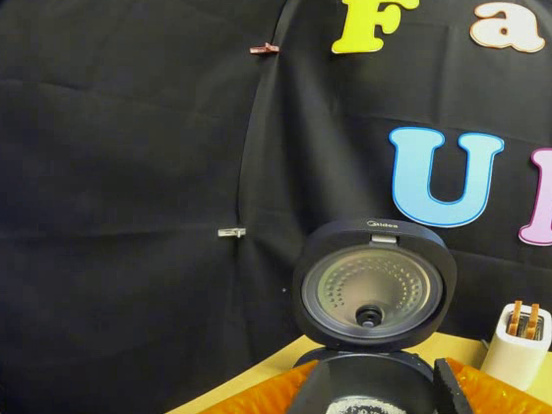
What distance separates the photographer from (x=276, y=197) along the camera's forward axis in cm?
110.6

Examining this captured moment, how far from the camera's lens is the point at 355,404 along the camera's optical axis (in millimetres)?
424

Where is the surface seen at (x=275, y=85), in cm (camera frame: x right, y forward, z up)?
(-3.5, 110.6, 50.2)

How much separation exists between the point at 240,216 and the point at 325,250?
74.7 cm

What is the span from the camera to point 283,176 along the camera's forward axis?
109.7 cm

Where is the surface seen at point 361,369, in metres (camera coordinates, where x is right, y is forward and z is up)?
(0.117, 0.441, -0.298)

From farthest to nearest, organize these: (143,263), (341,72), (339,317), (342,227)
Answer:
(341,72)
(143,263)
(339,317)
(342,227)

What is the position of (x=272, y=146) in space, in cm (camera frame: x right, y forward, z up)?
(-2.2, 110.8, 23.9)

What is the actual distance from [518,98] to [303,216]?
2.623ft

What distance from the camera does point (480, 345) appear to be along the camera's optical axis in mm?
652

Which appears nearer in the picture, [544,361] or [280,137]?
[544,361]

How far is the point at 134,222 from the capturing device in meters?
0.822

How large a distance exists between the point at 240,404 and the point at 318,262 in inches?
12.57

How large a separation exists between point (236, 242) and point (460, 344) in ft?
2.668

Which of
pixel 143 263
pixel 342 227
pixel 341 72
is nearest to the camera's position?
pixel 342 227

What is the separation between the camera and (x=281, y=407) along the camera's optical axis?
10.0 centimetres

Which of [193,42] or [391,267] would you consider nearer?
[391,267]

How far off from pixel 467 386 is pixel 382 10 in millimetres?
1201

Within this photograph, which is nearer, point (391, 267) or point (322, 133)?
point (391, 267)

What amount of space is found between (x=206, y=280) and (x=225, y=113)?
0.614 meters

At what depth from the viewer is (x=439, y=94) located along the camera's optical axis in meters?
0.790

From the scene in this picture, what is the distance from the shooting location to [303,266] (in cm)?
42.1

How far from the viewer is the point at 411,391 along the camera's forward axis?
1.260 ft
